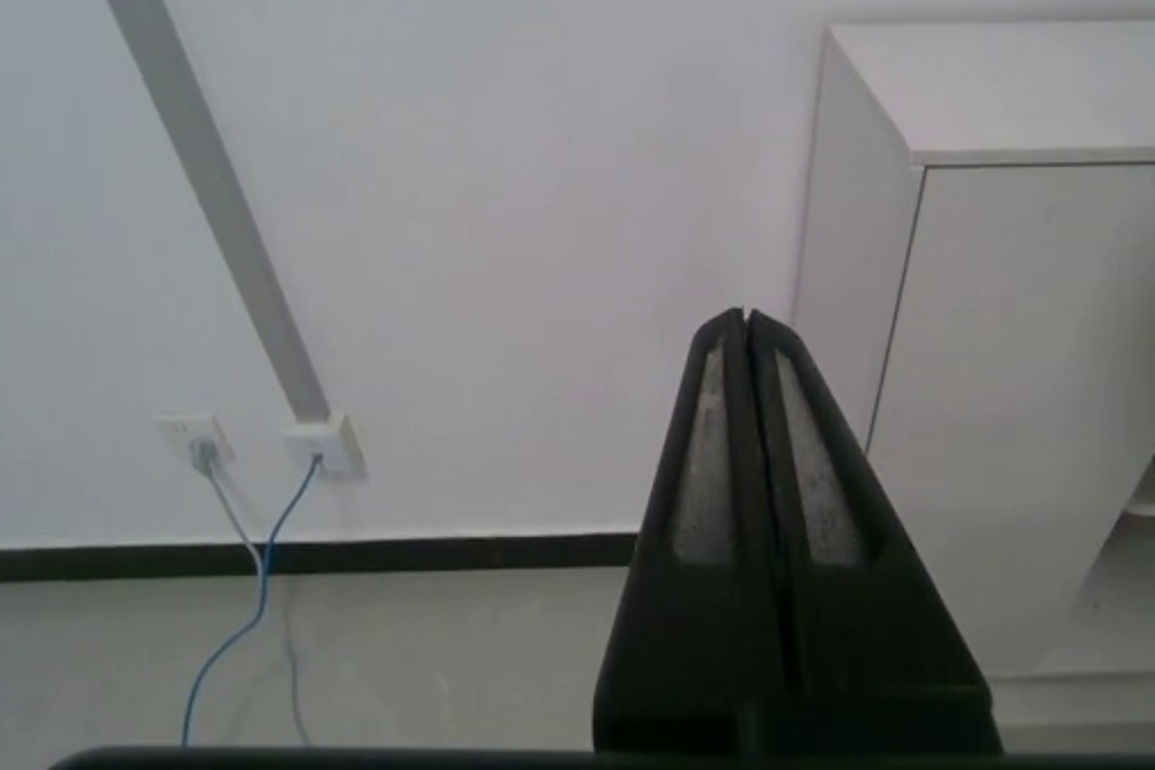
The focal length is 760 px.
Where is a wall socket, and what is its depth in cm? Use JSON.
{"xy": [325, 439], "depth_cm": 85.0}
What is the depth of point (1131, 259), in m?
0.458
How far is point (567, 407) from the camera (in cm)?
86.9
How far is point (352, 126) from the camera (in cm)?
64.7
